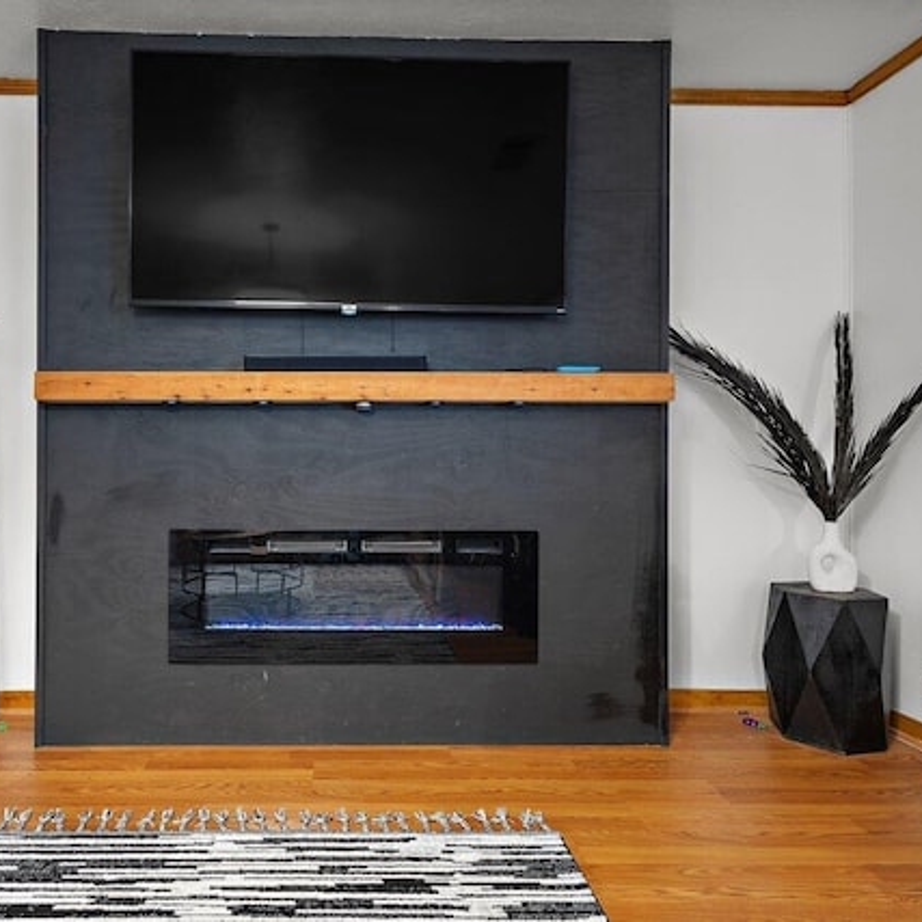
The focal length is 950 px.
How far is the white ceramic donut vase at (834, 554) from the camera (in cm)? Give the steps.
Opposite edges: (833, 521), (833, 593)
True size ~ 23.5 cm
Size in pixels = 593 - 521 = 72 px
Distance from the camera = focal length * true size / size in pixels = 950 * 23.5 / 72 = 310.1 cm
